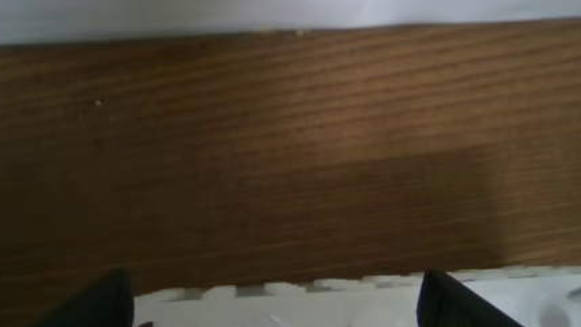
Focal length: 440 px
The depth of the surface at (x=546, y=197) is 24.4 cm.
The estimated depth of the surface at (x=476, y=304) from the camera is 7.9 cm.
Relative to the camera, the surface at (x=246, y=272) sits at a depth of 21.4 cm.
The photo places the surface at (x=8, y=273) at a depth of 20.1 cm.
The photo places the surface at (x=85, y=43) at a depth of 23.3 cm.
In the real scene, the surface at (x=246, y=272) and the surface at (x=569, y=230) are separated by 17.3 cm, point to point.
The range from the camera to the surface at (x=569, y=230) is 24.0 cm.
